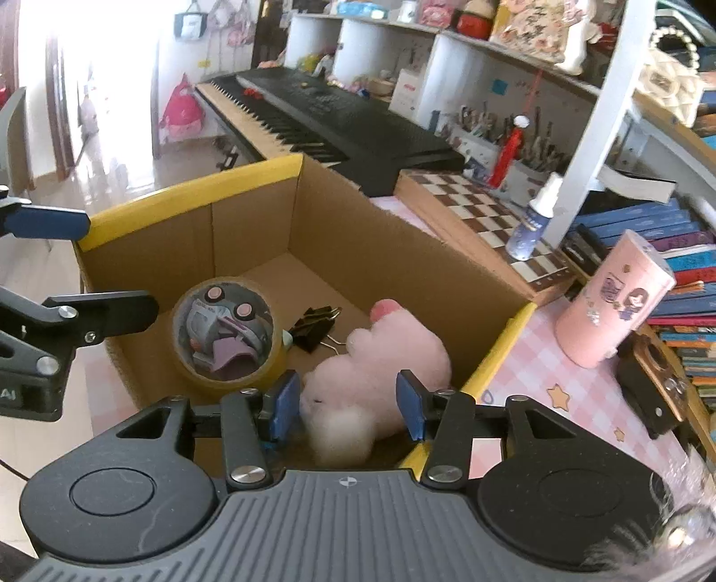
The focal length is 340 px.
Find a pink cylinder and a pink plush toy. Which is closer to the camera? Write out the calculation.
Pink cylinder: at (632, 280), depth ~ 25.3 cm
Pink plush toy: at (349, 409), depth ~ 19.4 cm
Depths: 19.4 < 25.3
Closer: pink plush toy
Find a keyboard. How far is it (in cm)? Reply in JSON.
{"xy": [274, 112], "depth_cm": 69.0}
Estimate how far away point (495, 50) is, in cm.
45.7
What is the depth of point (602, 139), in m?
0.315
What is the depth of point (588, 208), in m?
0.429
